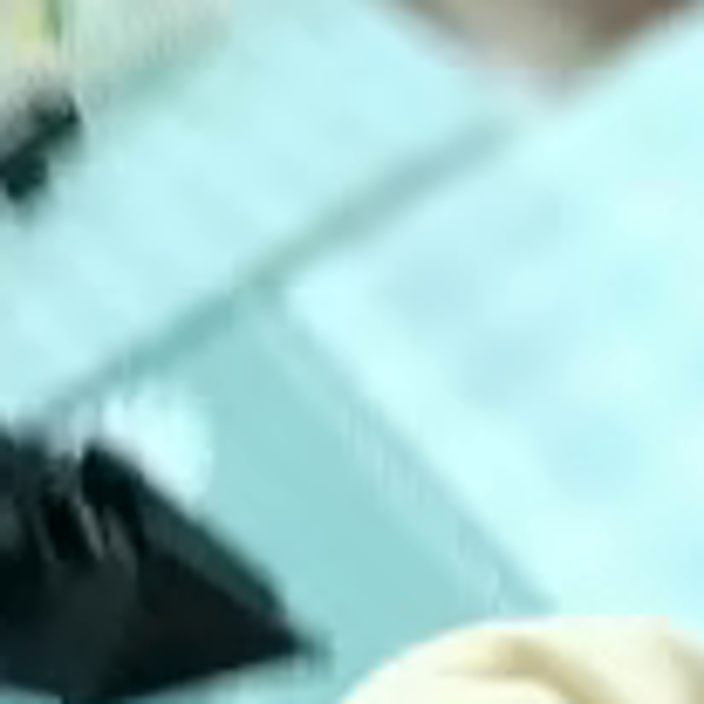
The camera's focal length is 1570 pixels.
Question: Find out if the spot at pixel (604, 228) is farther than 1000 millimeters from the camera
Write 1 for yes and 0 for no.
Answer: 0

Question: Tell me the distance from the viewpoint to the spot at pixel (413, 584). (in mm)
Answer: It's 694 millimeters away.

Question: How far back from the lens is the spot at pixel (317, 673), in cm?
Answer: Roughly 68.2 centimeters from the viewpoint.

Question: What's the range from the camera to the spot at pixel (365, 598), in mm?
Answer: The depth is 699 millimeters.

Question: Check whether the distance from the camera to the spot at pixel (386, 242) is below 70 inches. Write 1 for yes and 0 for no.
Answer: 1

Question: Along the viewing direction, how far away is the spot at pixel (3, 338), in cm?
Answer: 91.4 centimeters from the camera.

